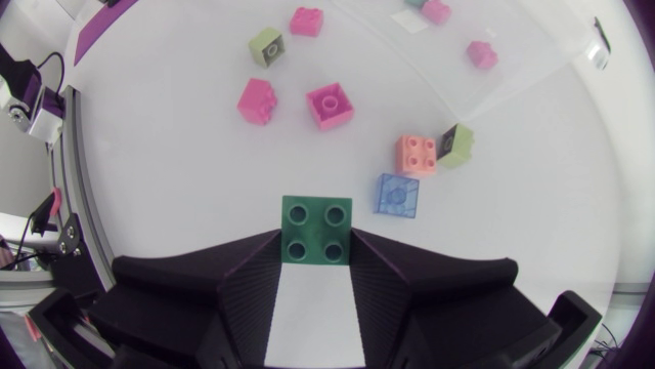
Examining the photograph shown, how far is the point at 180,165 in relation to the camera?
0.672 feet

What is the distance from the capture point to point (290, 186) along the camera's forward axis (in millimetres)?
198

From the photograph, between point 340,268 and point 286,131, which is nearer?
point 340,268

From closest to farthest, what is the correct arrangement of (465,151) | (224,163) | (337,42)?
(465,151)
(224,163)
(337,42)

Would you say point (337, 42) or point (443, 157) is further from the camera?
point (337, 42)

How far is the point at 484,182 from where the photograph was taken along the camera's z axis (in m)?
0.19

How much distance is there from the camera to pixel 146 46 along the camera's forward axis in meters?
0.25

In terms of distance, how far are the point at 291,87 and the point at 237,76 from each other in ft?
0.21

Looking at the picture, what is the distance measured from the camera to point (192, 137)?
0.21m

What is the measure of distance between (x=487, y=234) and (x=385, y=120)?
0.16m

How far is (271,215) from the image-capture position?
0.633ft

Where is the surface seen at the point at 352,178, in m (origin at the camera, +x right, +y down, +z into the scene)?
(0.029, 0.005, 0.198)

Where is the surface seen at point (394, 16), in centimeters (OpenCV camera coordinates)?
(9.9, -20.2, 24.1)

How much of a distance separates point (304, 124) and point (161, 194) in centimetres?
16.3

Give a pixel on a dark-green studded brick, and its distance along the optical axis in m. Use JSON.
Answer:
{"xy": [316, 226], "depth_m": 0.096}

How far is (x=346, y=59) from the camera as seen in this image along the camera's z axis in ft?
0.74

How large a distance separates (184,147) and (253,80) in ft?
0.32

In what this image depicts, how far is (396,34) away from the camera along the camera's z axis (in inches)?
9.22
